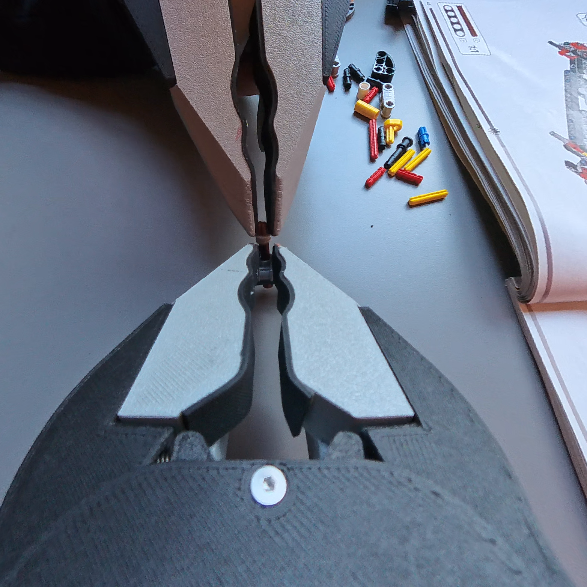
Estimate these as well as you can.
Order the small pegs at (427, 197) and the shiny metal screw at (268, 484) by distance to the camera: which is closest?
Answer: The shiny metal screw
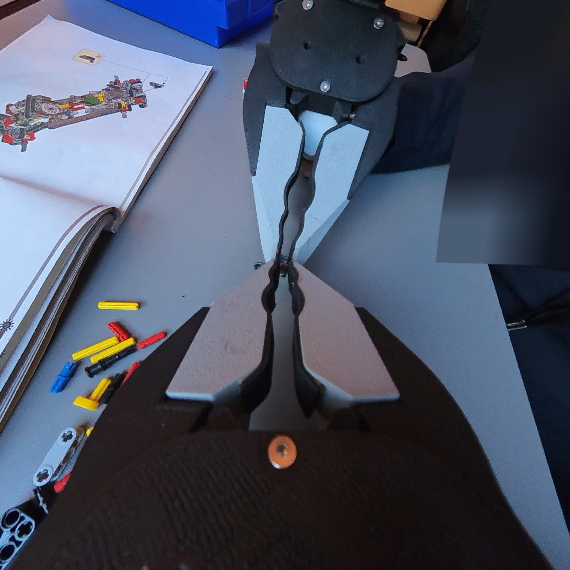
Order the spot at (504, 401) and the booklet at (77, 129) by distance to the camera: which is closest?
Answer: The spot at (504, 401)
